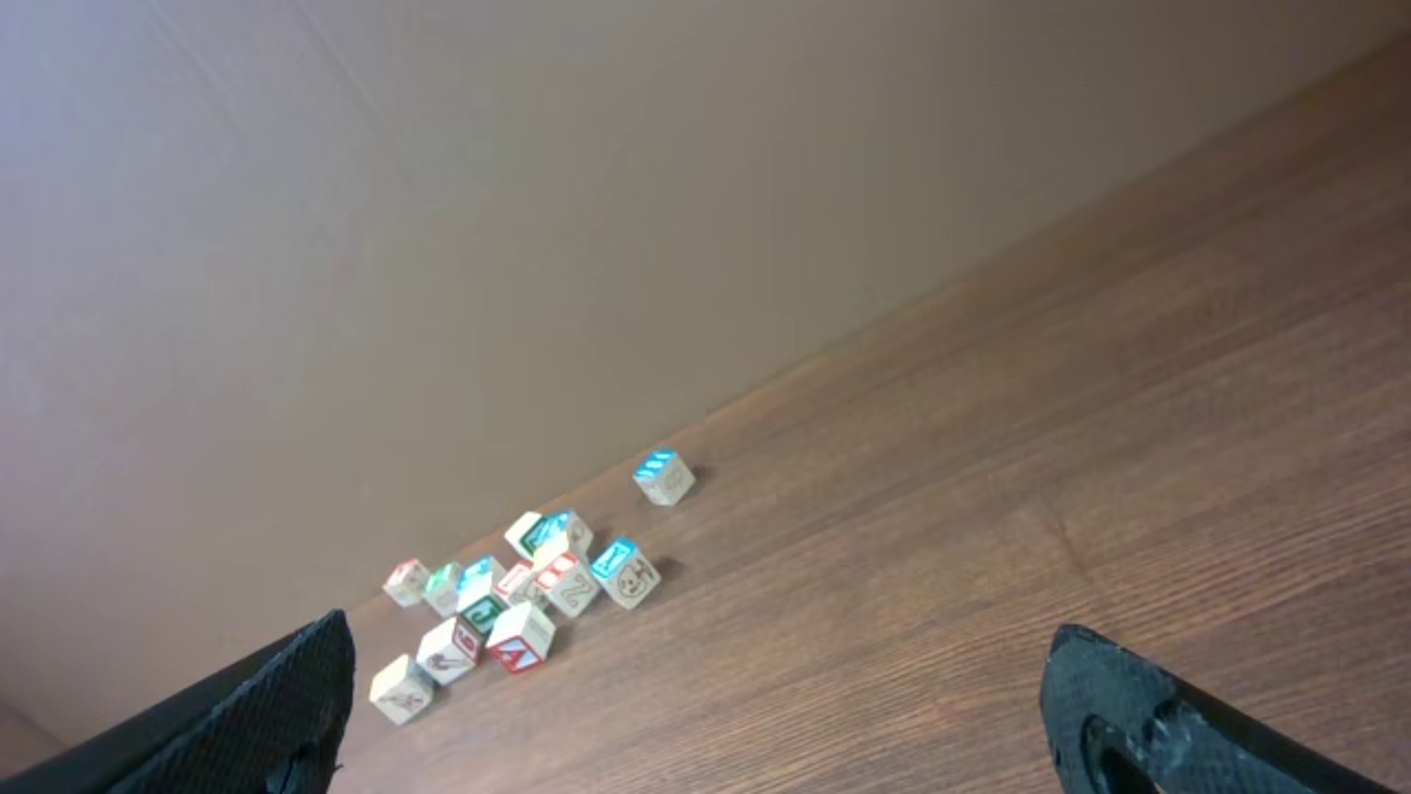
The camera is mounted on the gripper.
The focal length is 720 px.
How wide is the whitish animal cube near 521,638, for grasping purposes (cm)? 3.9
How broad is the cream cube near 448,653 (cm)? 4.2
Please compute the straight-line distance between the cream cube near 448,653 and the whitish animal cube near 521,638. I need it in cm. 8.5
What is the distance between the camera and the cream cube near 448,653 (cm)? 51.3
From the camera, how far is the whitish animal cube near 521,638 (cm)? 46.5
